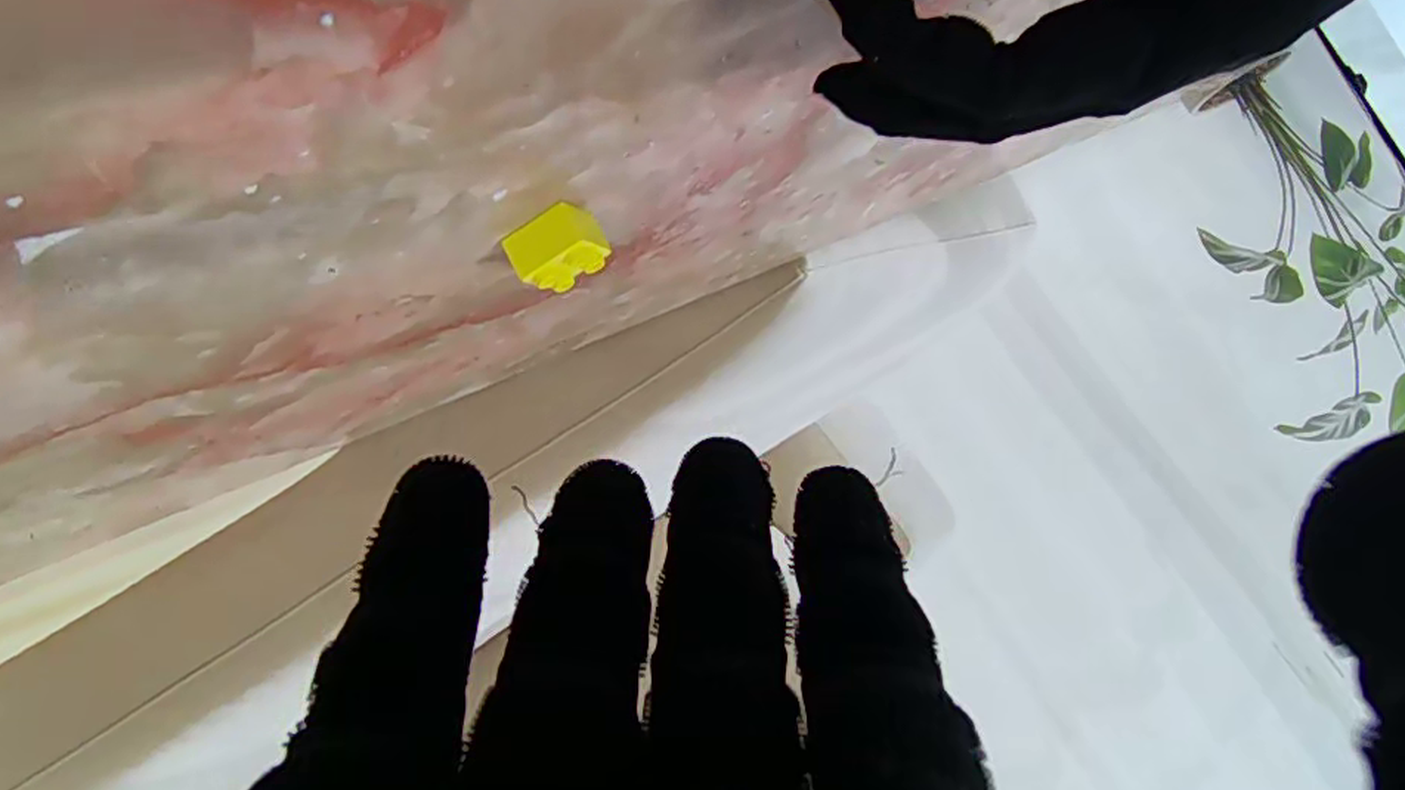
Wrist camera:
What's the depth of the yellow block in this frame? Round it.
32cm
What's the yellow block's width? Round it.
4cm
